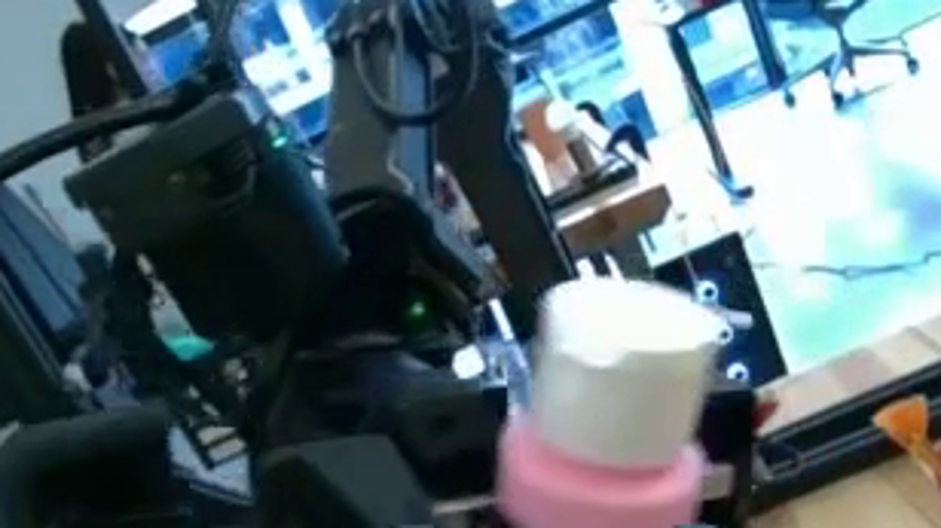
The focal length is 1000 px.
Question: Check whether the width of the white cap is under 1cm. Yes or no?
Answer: no

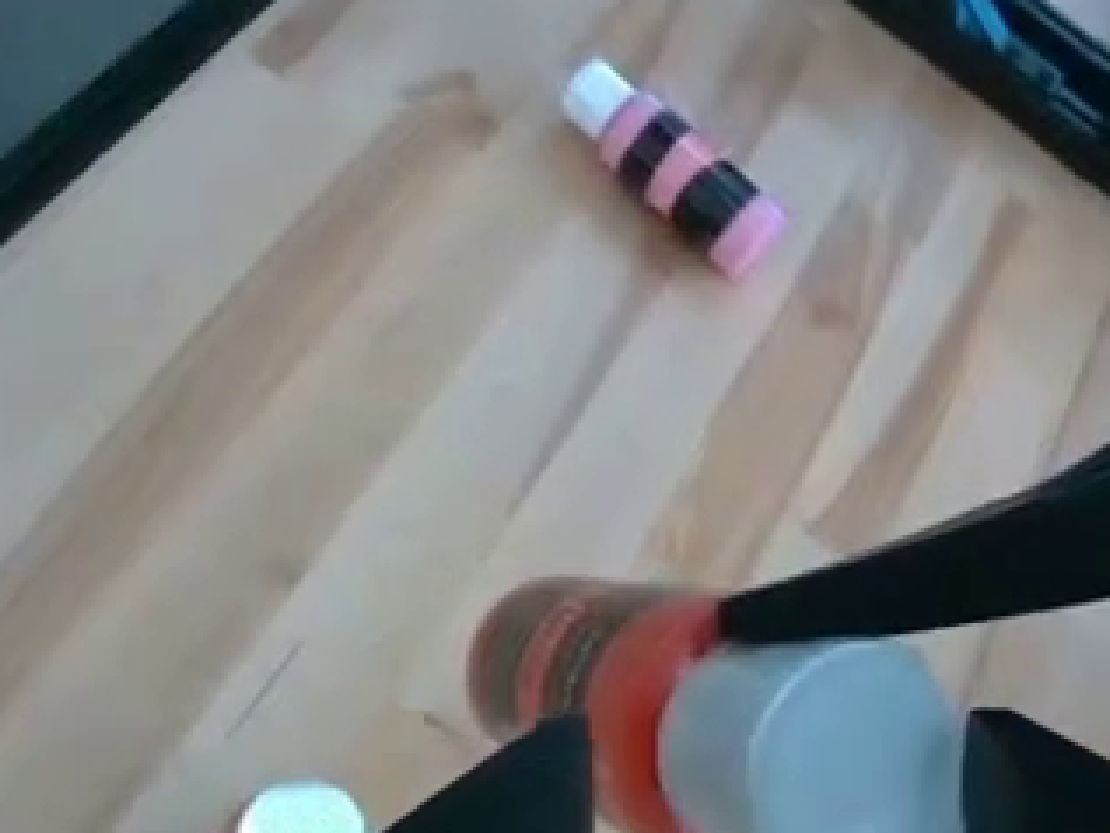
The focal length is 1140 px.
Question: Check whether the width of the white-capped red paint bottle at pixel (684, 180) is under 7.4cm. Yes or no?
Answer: yes

